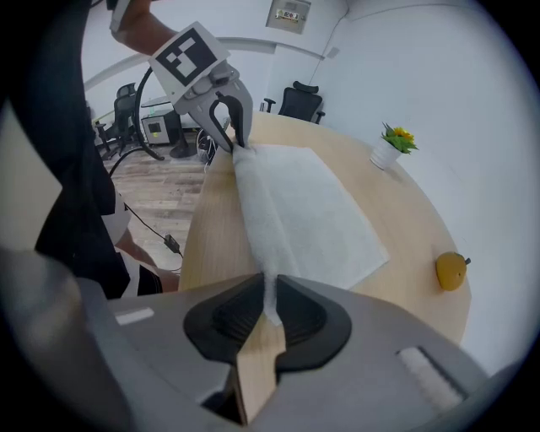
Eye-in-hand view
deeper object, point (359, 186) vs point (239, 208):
point (359, 186)
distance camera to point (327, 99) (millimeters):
1286
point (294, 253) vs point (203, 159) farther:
point (203, 159)
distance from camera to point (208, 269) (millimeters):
107
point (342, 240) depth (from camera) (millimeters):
155
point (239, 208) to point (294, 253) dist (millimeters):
85
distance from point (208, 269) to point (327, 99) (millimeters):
2108
